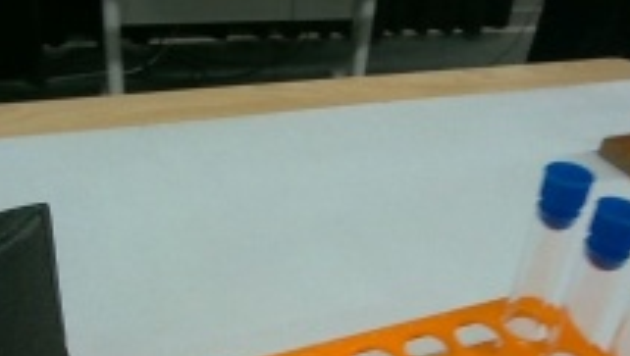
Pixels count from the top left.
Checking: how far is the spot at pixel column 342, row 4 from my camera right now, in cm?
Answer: The depth is 202.4 centimetres.
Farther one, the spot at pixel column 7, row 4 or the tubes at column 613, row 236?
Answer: The farther one is the spot at pixel column 7, row 4.
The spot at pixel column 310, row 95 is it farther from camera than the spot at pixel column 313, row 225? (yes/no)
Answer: Yes.
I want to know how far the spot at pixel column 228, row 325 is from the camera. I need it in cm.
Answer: 30.0 centimetres or so.
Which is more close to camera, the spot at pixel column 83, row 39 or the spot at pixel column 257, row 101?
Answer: The spot at pixel column 257, row 101 sits closer.
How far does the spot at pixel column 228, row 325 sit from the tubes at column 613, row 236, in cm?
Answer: ~17.6 centimetres
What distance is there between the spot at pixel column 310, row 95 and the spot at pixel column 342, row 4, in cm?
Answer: My estimate is 151.3 centimetres.
